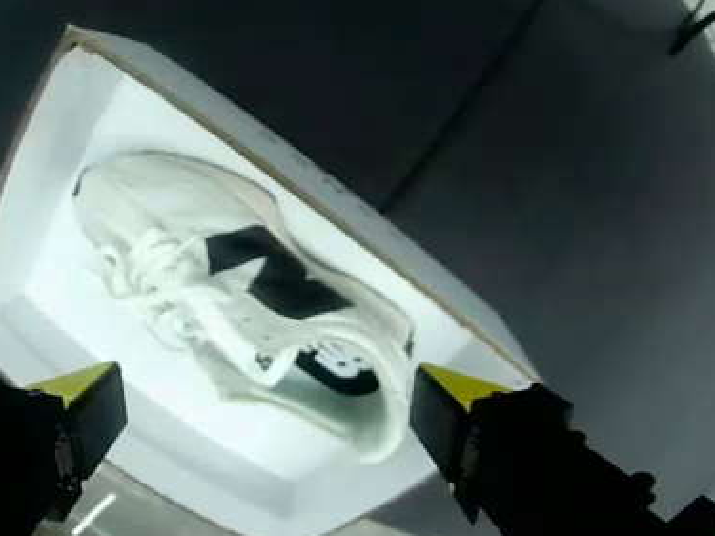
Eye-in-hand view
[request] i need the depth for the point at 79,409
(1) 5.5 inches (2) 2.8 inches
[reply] (2) 2.8 inches
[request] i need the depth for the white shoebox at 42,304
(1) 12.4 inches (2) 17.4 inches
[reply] (1) 12.4 inches
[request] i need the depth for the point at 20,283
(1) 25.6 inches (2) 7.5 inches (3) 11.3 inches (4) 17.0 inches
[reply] (3) 11.3 inches
